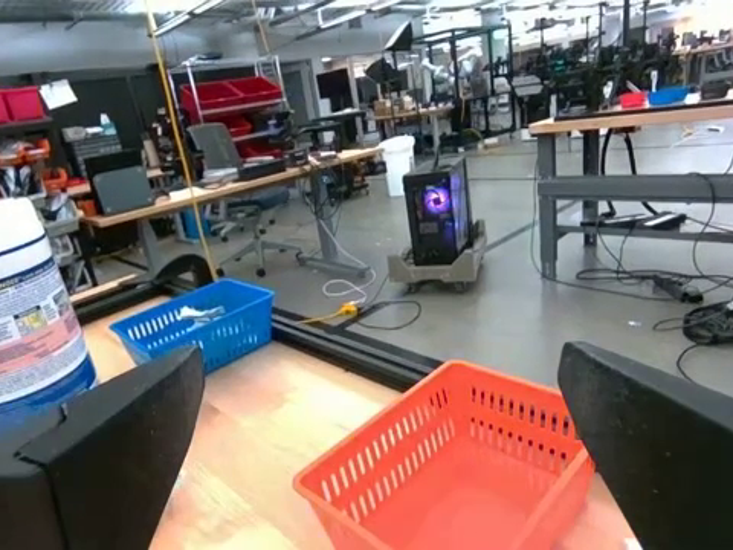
The lateral offset of the orange tray at (460, 474) from the gripper fingertips is 7.2cm to the right.
Along the gripper's pointing direction, the orange tray at (460, 474) lies ahead of the fingertips by 16.0cm.
